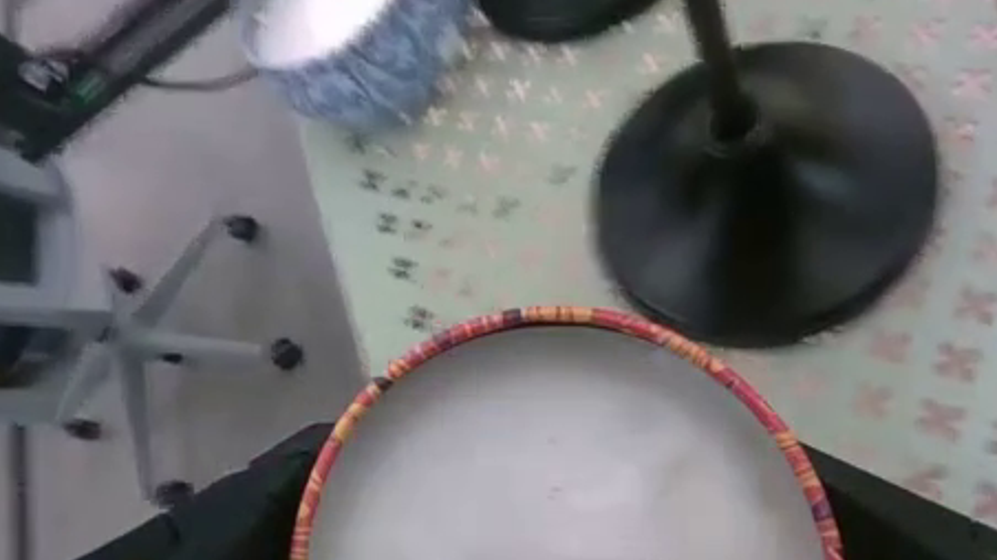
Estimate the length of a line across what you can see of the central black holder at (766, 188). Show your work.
Real size: about 6.4 cm
Edges: (628, 117), (937, 208)
Apparent size = sqrt((937 - 628)^2 + (208 - 117)^2) = 322 px
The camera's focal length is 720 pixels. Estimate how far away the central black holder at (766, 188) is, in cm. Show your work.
Depth = focal length * real size / apparent size = 720 * 6.4 / 322 = 14.3 cm
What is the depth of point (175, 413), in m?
1.61
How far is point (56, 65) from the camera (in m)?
0.55
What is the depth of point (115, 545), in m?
0.07
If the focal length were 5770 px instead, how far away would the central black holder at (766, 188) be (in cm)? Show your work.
Depth = focal length * real size / apparent size = 5770 * 6.4 / 322 = 114.7 cm
